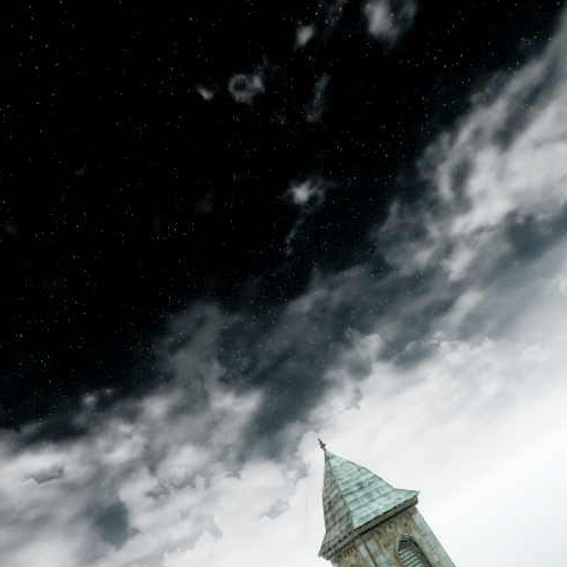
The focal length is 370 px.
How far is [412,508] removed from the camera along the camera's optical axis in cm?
2253

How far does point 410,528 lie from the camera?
70.3 ft

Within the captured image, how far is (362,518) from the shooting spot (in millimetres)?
20758

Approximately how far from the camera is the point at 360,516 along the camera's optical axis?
20974mm

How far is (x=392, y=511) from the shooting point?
21695mm

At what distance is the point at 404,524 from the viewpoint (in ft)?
70.6

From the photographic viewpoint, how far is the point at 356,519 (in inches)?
814

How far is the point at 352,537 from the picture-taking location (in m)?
20.4

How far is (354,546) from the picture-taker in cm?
2065

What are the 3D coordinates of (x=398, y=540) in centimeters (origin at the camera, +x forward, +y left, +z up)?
(2060, -694, -1638)
